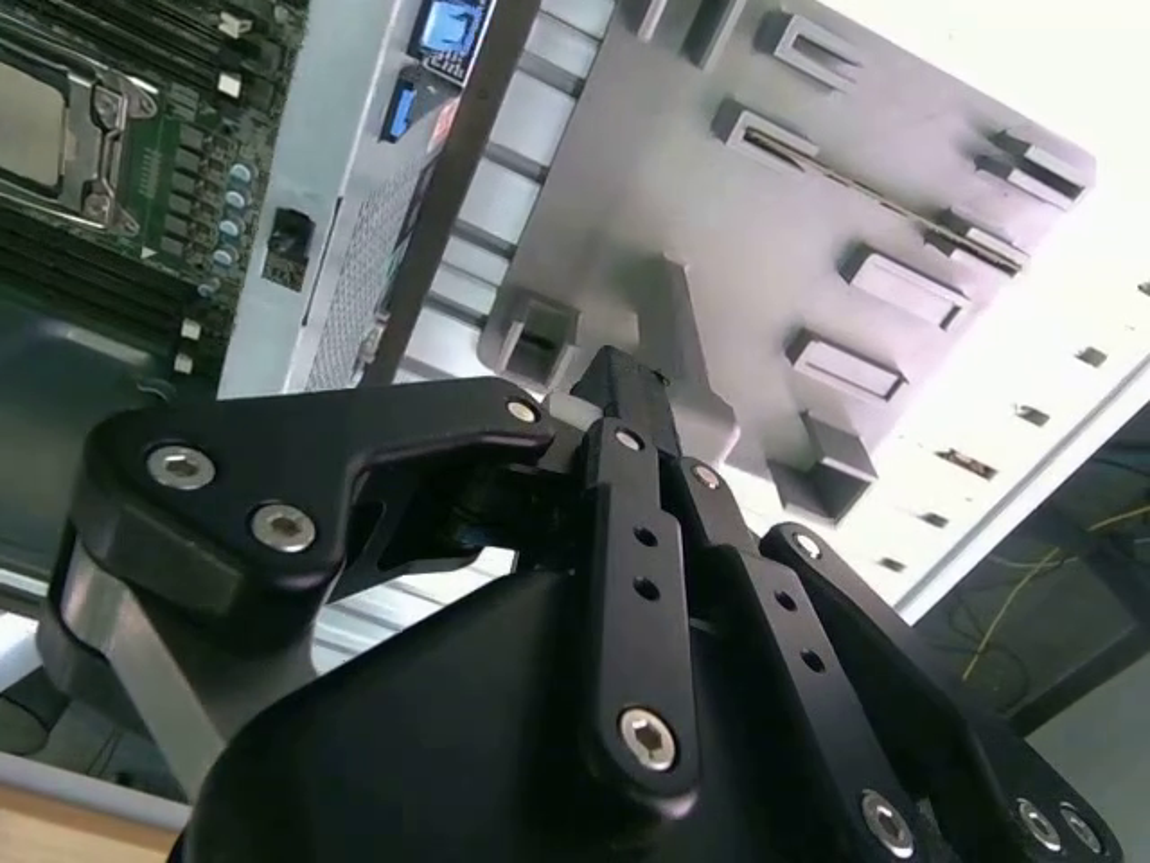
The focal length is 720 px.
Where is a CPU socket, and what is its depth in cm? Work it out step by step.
Pixel: (69, 108)
Endpoints: (53, 215), (80, 53)
Size in the image = √((80 − 53)² + (215 − 53)²) = 164 px
Actual size ≈ 7.2 cm
Depth = focal length × actual size ÷ size in the image = 720 × 7.2 ÷ 164 = 31.6 cm
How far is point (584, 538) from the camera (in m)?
0.10
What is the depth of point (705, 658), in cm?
9.2
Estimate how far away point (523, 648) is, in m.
0.08
